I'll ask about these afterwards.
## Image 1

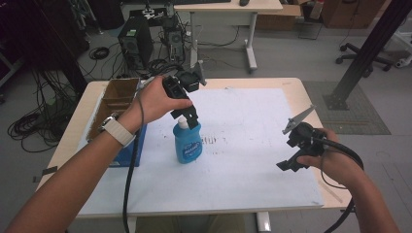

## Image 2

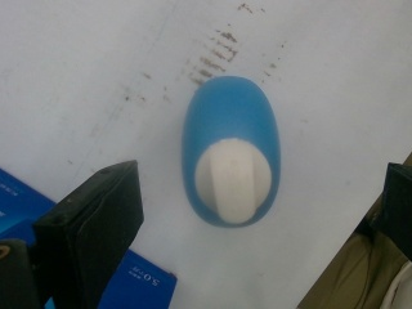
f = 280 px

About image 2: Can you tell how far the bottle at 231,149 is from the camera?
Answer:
11.6cm
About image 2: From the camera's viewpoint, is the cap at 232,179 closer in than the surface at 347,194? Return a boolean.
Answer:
true
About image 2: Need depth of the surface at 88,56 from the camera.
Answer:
30.2cm
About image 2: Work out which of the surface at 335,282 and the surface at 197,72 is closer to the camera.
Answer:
the surface at 197,72
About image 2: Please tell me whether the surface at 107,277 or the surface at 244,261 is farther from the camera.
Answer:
the surface at 244,261
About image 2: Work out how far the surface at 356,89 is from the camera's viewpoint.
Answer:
28.9cm
